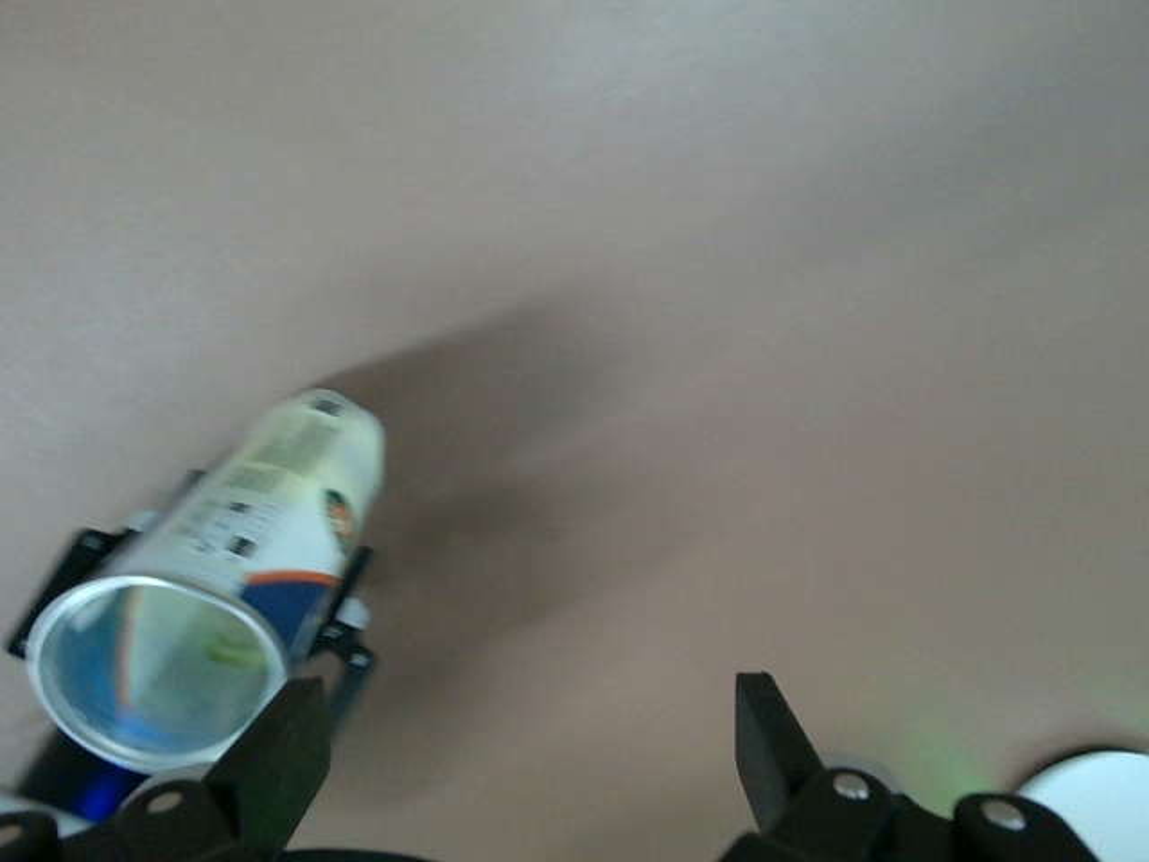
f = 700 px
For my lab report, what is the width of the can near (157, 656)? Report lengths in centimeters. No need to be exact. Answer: 7
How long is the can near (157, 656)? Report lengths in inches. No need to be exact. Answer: 7
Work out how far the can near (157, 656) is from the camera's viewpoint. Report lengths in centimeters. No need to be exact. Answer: 25
